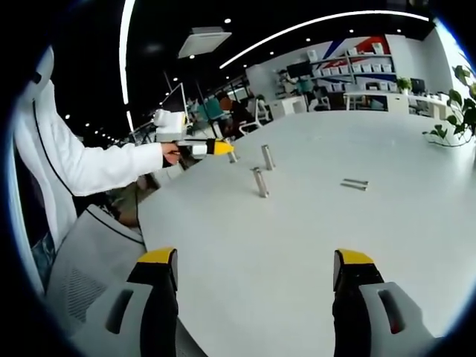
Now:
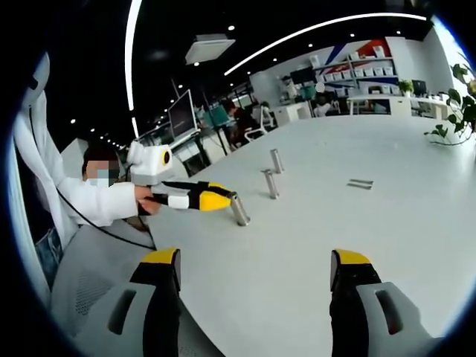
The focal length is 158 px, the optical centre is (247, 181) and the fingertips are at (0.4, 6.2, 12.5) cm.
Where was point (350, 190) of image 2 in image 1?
[343, 189]
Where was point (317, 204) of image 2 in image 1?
[308, 204]
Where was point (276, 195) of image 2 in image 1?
[266, 193]
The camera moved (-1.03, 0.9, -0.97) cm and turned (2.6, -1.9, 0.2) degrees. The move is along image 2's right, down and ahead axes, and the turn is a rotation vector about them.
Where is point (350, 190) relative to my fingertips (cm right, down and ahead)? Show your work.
Same point in image 1: (343, 189)
Lens distortion: too large to triangulate
Depth ~ 25.7 cm
Right of the camera ~ 19.7 cm
Down from the camera ~ 1.7 cm
Offset = (right, down, depth) - fingertips = (19.7, 1.7, 25.7) - (0.4, 6.2, 12.5) = (19.3, -4.5, 13.2) cm
Between the fingers? no
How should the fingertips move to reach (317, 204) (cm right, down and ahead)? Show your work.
Same point in image 1: (308, 204)
Lens distortion: small
Corrected for the turn = (308, 204) rotated by (-2.6, 1.9, -0.2) degrees = (315, 212)
Disparity in y = 212 - 204 = 8 px, too small to triangulate
Depth ~ 26.4 cm
Right of the camera ~ 12.6 cm
Down from the camera ~ 4.1 cm
Offset = (right, down, depth) - fingertips = (12.6, 4.1, 26.4) - (0.4, 6.2, 12.5) = (12.2, -2.1, 13.9) cm
Between the fingers? no
